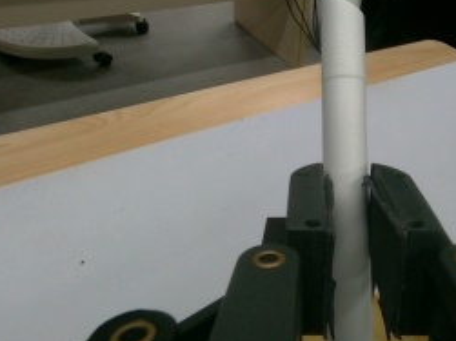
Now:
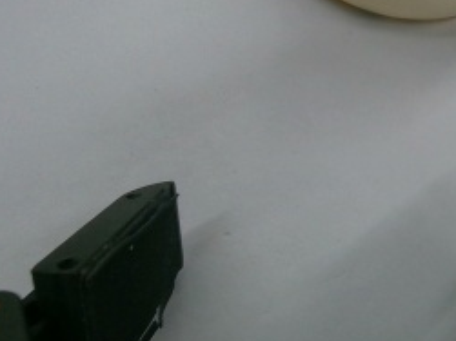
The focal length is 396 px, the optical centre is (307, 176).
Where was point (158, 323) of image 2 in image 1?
on the gripper
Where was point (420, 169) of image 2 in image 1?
out of view
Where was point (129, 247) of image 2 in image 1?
on the gripper
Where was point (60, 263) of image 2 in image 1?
on the gripper
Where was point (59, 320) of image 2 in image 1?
on the gripper
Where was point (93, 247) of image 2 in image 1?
on the gripper
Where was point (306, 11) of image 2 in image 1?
out of view
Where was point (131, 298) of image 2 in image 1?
on the gripper
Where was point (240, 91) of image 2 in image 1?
out of view
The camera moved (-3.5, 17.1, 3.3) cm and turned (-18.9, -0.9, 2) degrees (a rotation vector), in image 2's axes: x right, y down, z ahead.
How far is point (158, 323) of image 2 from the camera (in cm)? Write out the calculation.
Same point in image 1: it moves with the camera, so can't triangulate
Depth by eye ≈ 9.4 cm
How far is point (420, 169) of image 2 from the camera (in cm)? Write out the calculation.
Same point in image 1: out of view, so can't triangulate
Depth by eye ≈ 12.6 cm
